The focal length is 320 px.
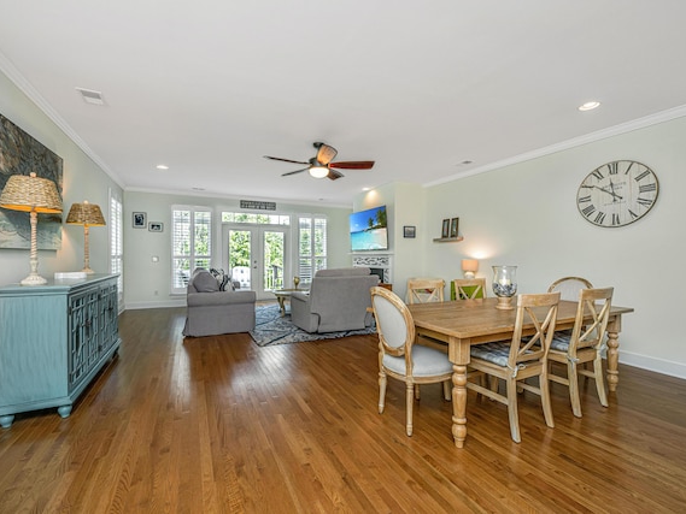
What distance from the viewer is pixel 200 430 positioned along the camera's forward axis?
225cm

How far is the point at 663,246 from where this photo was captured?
135 inches

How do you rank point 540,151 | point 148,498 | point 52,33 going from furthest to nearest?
point 540,151 > point 52,33 > point 148,498

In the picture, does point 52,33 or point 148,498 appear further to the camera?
point 52,33

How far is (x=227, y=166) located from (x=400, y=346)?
181 inches

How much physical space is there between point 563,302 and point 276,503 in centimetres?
316

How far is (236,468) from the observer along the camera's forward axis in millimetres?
1848

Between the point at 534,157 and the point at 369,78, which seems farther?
the point at 534,157

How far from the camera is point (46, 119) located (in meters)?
3.29

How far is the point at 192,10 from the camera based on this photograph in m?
1.98

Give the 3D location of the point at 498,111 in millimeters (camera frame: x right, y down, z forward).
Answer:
(1644, -1542, 3403)

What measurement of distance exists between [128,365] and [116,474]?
2065mm

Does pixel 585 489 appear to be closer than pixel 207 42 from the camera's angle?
Yes

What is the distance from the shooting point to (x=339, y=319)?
16.3 feet

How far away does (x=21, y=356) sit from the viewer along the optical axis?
7.51ft

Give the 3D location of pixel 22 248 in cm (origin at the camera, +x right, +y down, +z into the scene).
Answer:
(-271, -7, 270)

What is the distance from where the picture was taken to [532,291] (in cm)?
471

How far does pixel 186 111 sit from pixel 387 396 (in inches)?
138

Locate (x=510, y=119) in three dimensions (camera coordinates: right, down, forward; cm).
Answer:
(188, -154, 361)

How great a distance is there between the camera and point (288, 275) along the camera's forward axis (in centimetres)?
889

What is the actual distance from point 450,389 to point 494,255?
3204 millimetres

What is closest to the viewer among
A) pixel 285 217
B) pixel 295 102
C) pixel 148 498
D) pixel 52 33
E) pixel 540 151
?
pixel 148 498

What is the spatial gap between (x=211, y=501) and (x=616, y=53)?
155 inches
